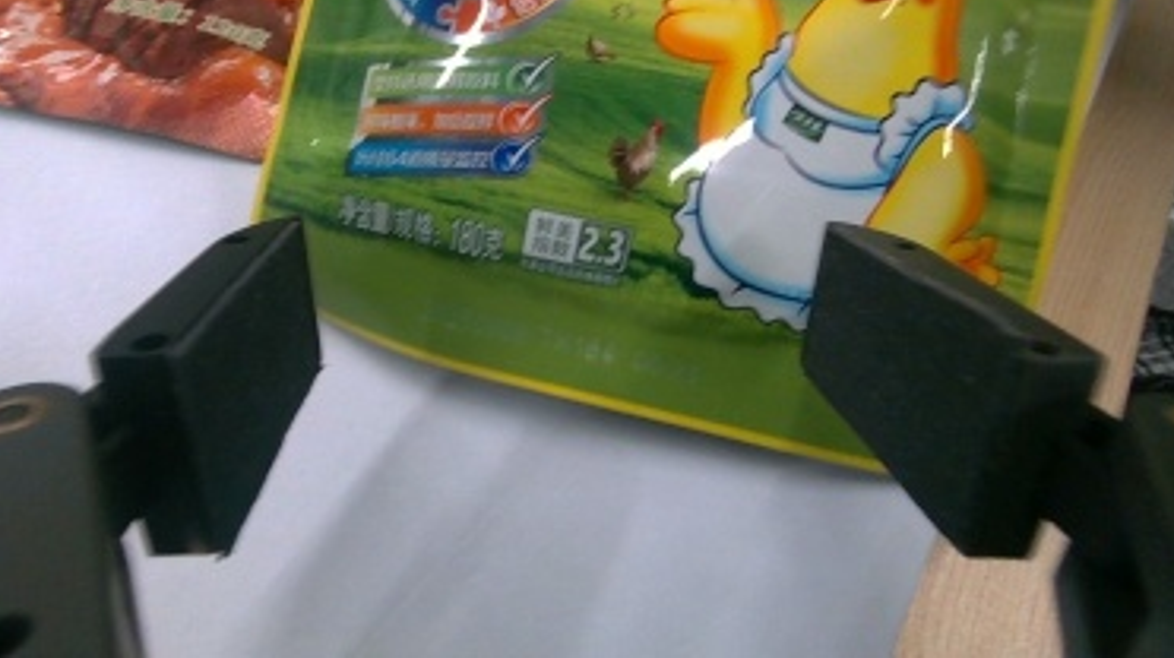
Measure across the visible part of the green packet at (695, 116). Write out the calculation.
Real size ≈ 16.7 cm
Opposite edges: (302, 26), (1060, 201)
Apparent size = sqrt((1060 - 302)^2 + (201 - 26)^2) = 778 px
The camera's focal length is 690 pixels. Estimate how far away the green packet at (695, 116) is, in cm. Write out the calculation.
Depth = focal length * real size / apparent size = 690 * 16.7 / 778 = 14.8 cm
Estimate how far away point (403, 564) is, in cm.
11.8
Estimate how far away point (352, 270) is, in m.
0.141
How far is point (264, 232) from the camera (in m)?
0.098
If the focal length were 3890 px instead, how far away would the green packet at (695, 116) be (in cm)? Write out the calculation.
Depth = focal length * real size / apparent size = 3890 * 16.7 / 778 = 83.5 cm
